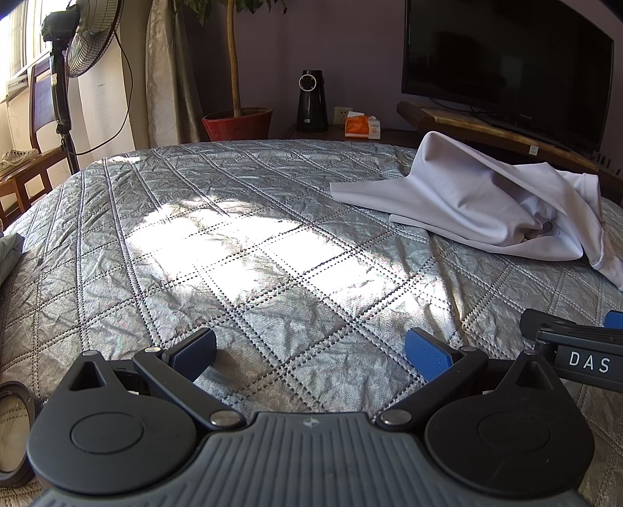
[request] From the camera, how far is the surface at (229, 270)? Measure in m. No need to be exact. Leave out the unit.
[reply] 0.20
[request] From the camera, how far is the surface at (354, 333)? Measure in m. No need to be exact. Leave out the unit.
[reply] 0.15
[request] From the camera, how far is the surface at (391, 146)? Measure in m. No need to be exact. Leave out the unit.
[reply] 0.43
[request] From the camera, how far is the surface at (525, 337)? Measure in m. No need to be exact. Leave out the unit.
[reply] 0.14
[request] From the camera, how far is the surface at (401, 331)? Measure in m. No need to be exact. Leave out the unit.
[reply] 0.15
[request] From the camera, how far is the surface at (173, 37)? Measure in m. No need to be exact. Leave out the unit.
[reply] 0.72
